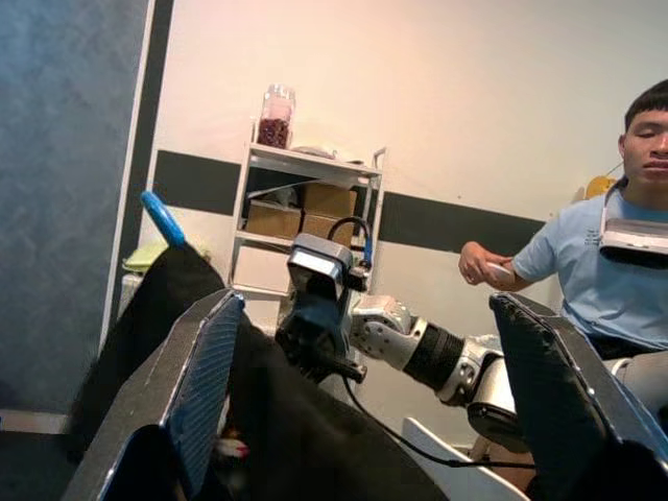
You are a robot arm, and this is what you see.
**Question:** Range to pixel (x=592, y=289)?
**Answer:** Approximately 38.8 inches.

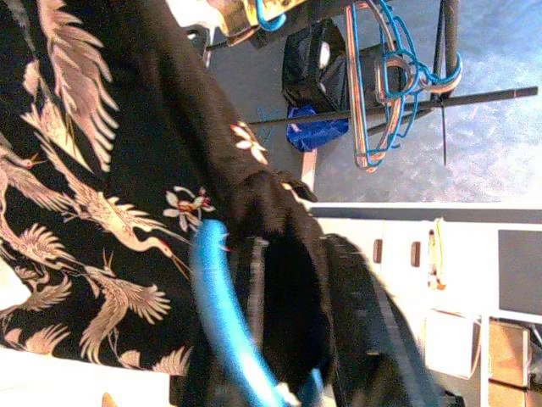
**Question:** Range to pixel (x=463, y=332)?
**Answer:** Approximately 43.6 inches.

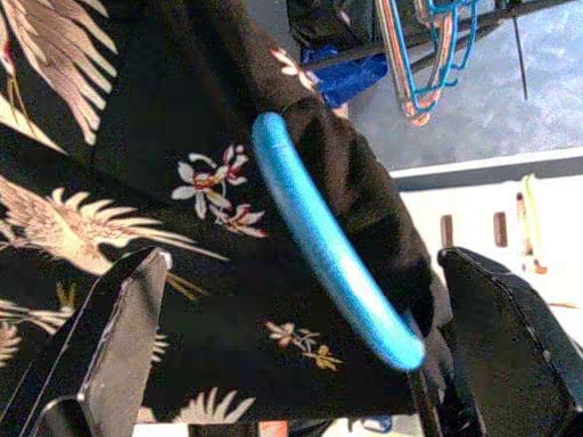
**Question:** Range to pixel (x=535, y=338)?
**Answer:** Approximately 3.0 inches.

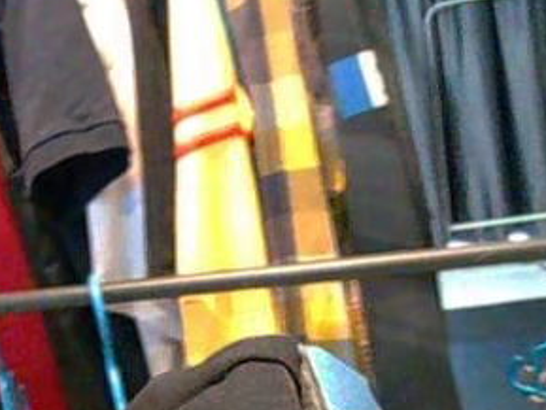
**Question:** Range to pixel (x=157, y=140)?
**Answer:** Approximately 23.9 inches.

